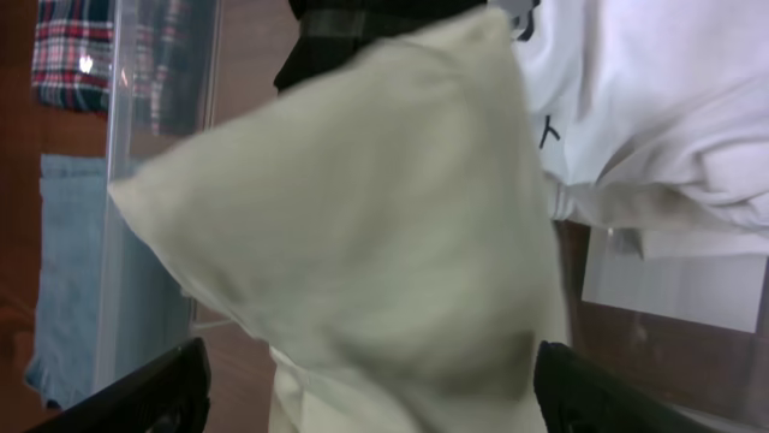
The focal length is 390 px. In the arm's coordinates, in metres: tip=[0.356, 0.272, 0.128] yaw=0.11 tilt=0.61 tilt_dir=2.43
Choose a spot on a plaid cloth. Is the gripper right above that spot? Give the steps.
Plaid cloth: at (73, 31)
Going straight down, the gripper lands at: (488, 278)
Gap right in the image ~ -0.312 m
Gap up in the image ~ 0.180 m
Image right, in the arm's axes = (cos(yaw), sin(yaw)) = (cos(0.11), sin(0.11)) = (0.994, 0.110)
Image up, in the arm's axes = (-sin(yaw), cos(yaw)) = (-0.110, 0.994)
Move = gap right * image right + gap up * image up = -0.312 * (0.994, 0.110) + 0.180 * (-0.110, 0.994) = (-0.330, 0.145) m
Goal = tip + move = (0.356, 0.272) + (-0.330, 0.145) = (0.026, 0.417) m
Length of the move = sqrt((-0.330)**2 + 0.145**2) = 0.360 m
Lined up (within 0.02 m)? 0.360 >= 0.02, so no
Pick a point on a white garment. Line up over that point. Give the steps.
White garment: at (647, 70)
Going straight down, the gripper lands at: (488, 278)
Gap right in the image ~ 0.067 m
Gap up in the image ~ 0.086 m
Image right, in the arm's axes = (cos(yaw), sin(yaw)) = (cos(0.11), sin(0.11)) = (0.994, 0.110)
Image up, in the arm's axes = (-sin(yaw), cos(yaw)) = (-0.110, 0.994)
Move = gap right * image right + gap up * image up = 0.067 * (0.994, 0.110) + 0.086 * (-0.110, 0.994) = (0.057, 0.093) m
Goal = tip + move = (0.356, 0.272) + (0.057, 0.093) = (0.413, 0.365) m
Length of the move = sqrt(0.057**2 + 0.093**2) = 0.109 m
Lined up already (within 0.02 m)? 0.109 >= 0.02, so no
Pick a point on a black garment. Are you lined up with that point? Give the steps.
Black garment: at (343, 23)
Going straight down, the gripper lands at: (488, 278)
Gap right in the image ~ -0.053 m
Gap up in the image ~ 0.124 m
Image right, in the arm's axes = (cos(yaw), sin(yaw)) = (cos(0.11), sin(0.11)) = (0.994, 0.110)
Image up, in the arm's axes = (-sin(yaw), cos(yaw)) = (-0.110, 0.994)
Move = gap right * image right + gap up * image up = -0.053 * (0.994, 0.110) + 0.124 * (-0.110, 0.994) = (-0.066, 0.117) m
Goal = tip + move = (0.356, 0.272) + (-0.066, 0.117) = (0.290, 0.389) m
Length of the move = sqrt((-0.066)**2 + 0.117**2) = 0.134 m
Lined up (within 0.02 m)? 0.134 >= 0.02, so no
